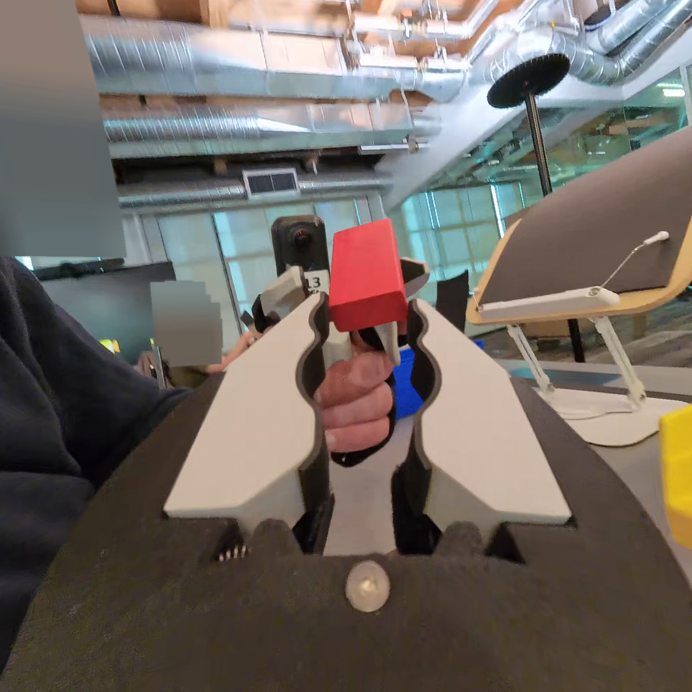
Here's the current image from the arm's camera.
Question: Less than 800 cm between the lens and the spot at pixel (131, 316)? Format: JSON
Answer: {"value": true}

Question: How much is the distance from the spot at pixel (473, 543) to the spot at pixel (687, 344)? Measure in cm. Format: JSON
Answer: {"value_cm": 431.8}

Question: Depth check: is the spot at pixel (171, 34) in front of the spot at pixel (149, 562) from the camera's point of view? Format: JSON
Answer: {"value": false}

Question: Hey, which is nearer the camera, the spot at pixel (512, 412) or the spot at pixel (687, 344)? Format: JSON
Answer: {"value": "spot at pixel (512, 412)"}

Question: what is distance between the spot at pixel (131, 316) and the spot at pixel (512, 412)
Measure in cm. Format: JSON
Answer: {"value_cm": 417.6}

